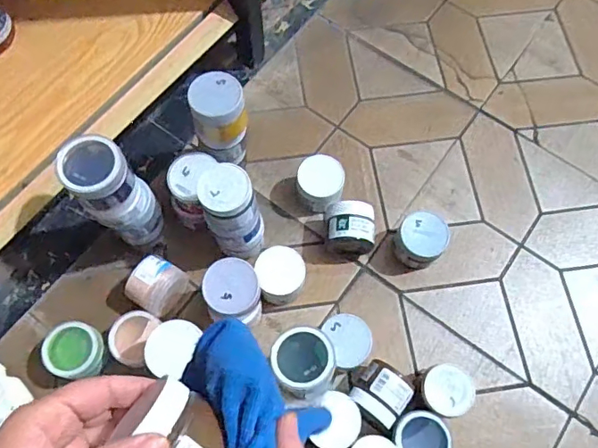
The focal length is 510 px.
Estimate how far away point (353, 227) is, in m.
0.619
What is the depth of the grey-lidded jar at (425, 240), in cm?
63.8
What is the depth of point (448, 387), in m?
0.553
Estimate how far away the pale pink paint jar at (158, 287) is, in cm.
61.7
